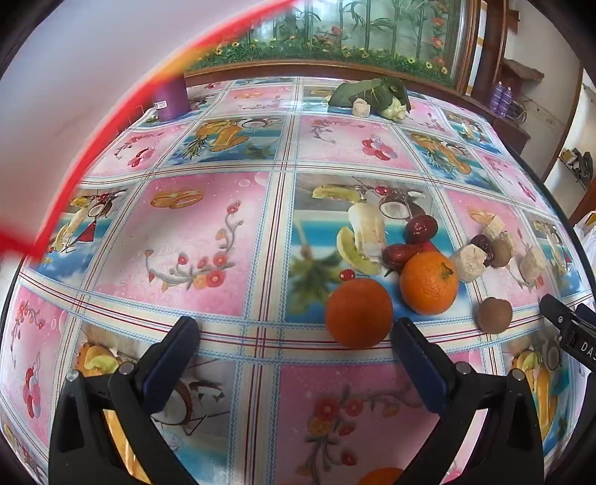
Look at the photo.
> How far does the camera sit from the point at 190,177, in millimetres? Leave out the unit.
187
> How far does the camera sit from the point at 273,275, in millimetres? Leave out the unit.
130
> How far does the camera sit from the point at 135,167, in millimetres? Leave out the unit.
211
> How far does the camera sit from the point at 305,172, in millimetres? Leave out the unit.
188
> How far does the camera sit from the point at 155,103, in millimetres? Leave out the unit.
275
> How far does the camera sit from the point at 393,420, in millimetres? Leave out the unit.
81
